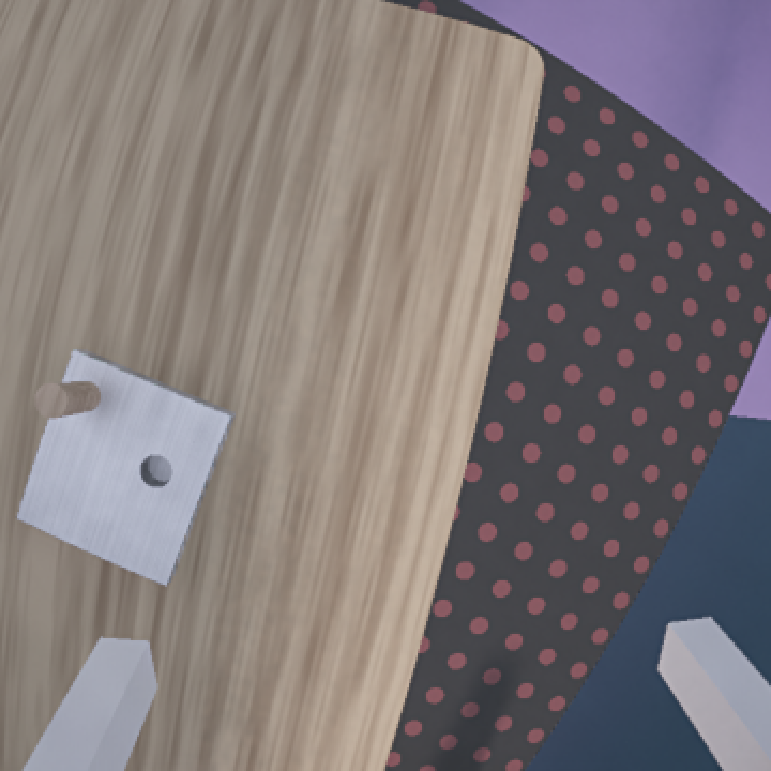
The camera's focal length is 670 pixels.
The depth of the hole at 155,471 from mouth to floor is 0.015 metres.
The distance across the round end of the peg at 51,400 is 0.012 metres.
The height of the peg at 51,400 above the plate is 0.040 metres.
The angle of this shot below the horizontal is 83 deg.
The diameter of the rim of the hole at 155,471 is 0.013 metres.
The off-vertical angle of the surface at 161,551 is 90 deg.
